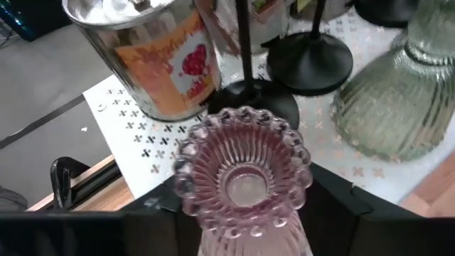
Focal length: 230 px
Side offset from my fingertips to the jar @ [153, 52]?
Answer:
5.1 centimeters to the left
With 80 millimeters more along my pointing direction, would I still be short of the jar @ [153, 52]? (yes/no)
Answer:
no
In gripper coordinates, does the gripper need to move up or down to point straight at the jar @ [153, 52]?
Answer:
up
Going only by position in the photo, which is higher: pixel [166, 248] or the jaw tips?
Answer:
the jaw tips
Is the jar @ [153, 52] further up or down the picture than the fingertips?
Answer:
up
